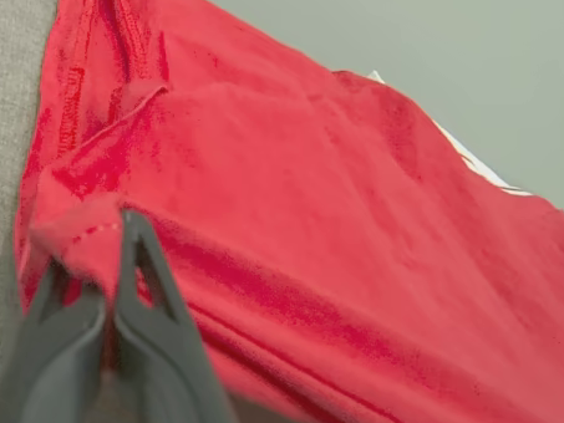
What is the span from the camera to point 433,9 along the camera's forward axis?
84.3 centimetres

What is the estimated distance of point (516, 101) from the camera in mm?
1006

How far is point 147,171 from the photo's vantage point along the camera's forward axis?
0.644ft

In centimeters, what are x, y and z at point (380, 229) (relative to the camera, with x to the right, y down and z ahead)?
(3.8, 0.7, 27.4)

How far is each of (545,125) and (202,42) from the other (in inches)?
34.60

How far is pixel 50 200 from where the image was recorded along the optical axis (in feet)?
0.503

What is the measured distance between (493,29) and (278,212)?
753mm

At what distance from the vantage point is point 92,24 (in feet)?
0.809

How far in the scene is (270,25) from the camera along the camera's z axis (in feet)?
2.598

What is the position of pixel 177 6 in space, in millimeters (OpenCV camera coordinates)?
(-50, -103, 302)

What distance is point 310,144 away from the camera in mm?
270

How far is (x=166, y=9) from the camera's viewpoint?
291 millimetres

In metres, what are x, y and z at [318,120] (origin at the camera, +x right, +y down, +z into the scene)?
(0.015, -0.042, 0.297)

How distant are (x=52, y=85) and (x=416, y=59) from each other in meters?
0.750

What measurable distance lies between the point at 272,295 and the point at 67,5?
0.159 meters

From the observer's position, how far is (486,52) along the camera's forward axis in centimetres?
92.1
